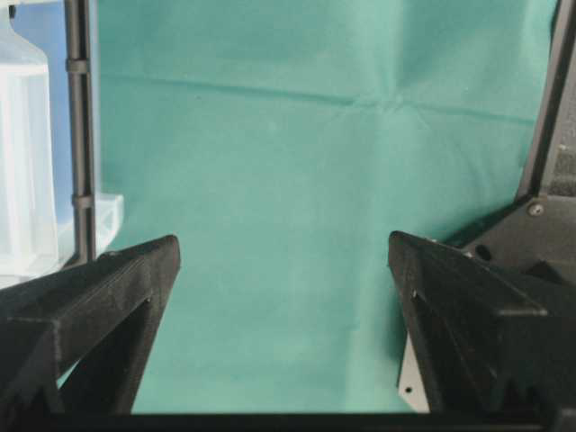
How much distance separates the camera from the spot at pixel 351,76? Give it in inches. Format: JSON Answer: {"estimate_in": 13.6}
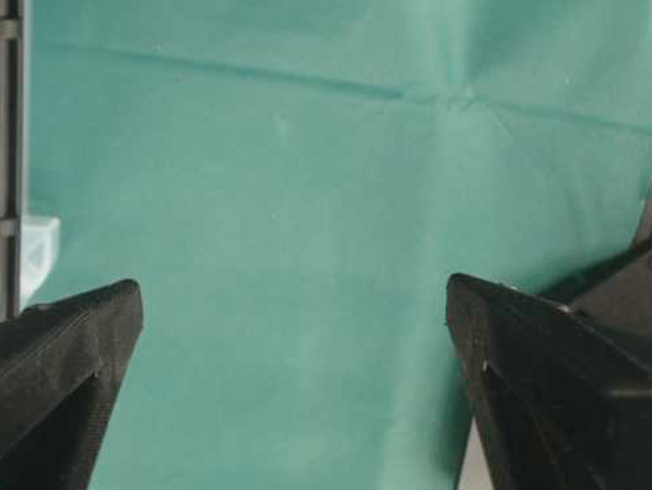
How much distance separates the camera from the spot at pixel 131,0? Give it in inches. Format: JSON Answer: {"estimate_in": 13.4}
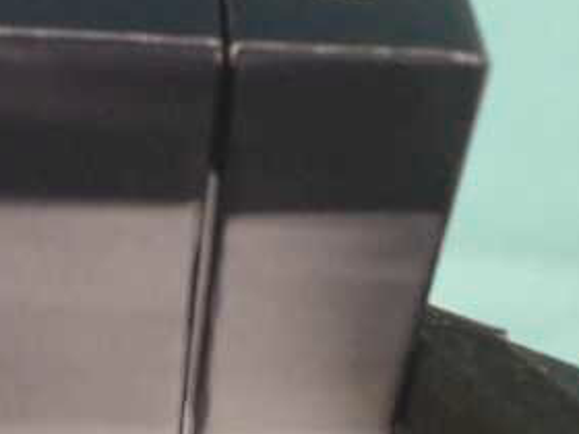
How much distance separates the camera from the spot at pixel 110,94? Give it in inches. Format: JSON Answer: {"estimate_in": 3.9}
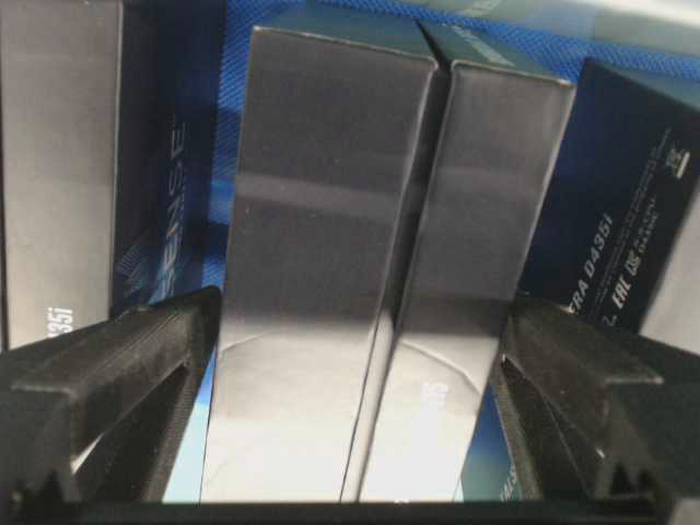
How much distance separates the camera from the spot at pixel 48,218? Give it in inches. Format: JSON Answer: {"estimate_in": 5.2}
